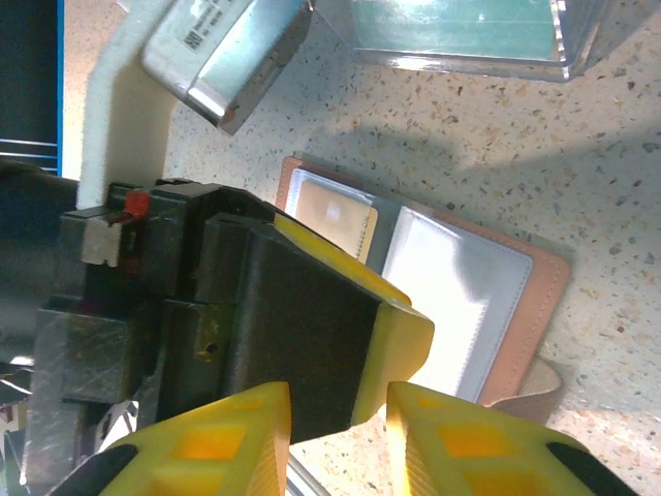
Input: Depth reading at the point at (162,100) in m? Answer in a sentence.
Output: In this image, the depth of the point at (162,100) is roughly 0.11 metres.
Input: How far from the camera would you say the tan credit card located at (336,220) is in m? Answer in a sentence.
Output: The range from the camera to the tan credit card located at (336,220) is 0.21 metres.
Input: What's the depth to the point at (138,384) in m? Answer in a sentence.
Output: The picture puts the point at (138,384) at a depth of 0.09 metres.
Input: i need the depth for the point at (23,313)
I need it in m. Answer in a sentence.
Output: The depth of the point at (23,313) is 0.10 metres.
Input: The point at (76,282) or the point at (134,107), which one's closer? Answer in a sentence.
Output: In this photo, of the point at (134,107) and the point at (76,282), the one closer to the camera is the point at (76,282).
Input: Has the point at (446,405) got more than 0.04 metres of space between it and the camera?
Output: yes
Input: Taking 0.2 metres as the threshold, is the point at (186,408) beyond it from the camera?
Output: no
